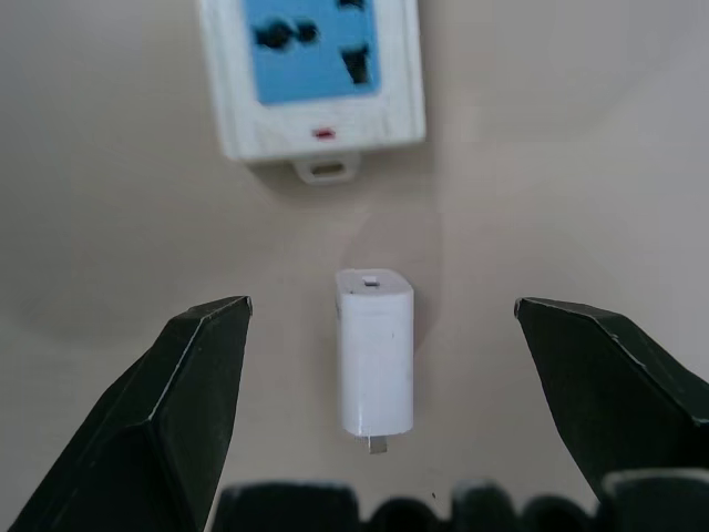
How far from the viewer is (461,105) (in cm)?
15.3

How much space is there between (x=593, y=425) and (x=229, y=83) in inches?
4.46

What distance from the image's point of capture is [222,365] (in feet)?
0.270

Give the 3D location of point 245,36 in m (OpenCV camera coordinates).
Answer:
(-0.027, -0.059, 0.112)

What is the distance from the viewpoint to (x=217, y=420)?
0.079 m

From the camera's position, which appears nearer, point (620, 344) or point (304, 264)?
point (620, 344)

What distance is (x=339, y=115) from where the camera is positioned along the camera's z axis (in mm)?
119

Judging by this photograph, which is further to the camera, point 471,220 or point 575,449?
point 471,220

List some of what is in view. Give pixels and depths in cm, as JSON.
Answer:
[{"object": "white charger", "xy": [376, 353], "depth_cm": 13.3}]

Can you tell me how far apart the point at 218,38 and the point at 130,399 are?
0.093 meters

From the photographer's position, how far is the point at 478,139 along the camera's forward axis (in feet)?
0.517

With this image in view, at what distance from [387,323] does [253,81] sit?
77 millimetres

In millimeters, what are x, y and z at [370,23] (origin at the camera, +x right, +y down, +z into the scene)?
(5, -64, 115)

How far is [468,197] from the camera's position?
163mm

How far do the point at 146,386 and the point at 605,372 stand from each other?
0.238 ft

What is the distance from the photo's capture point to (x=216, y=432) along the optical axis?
7.8cm

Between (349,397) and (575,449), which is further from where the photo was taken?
(349,397)

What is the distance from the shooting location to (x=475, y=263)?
16.9 cm
